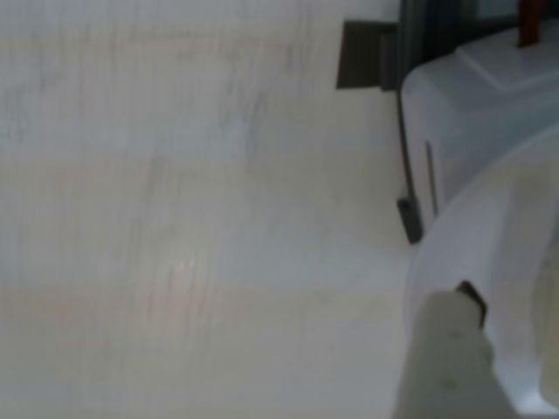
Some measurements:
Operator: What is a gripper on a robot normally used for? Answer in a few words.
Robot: Grasping and holding objects
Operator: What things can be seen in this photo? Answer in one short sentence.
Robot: A pale, streaked surface, a rounded whitish object, some dark pieces near the top right and a blurry grey gripper finger are in view.
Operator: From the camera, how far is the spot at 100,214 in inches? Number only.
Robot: 7.7
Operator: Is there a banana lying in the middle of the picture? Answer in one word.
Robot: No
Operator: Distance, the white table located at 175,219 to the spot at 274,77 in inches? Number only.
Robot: 2.4
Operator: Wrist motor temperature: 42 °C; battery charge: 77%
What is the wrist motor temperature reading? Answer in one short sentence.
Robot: The wrist motor temperature is 42 °C.
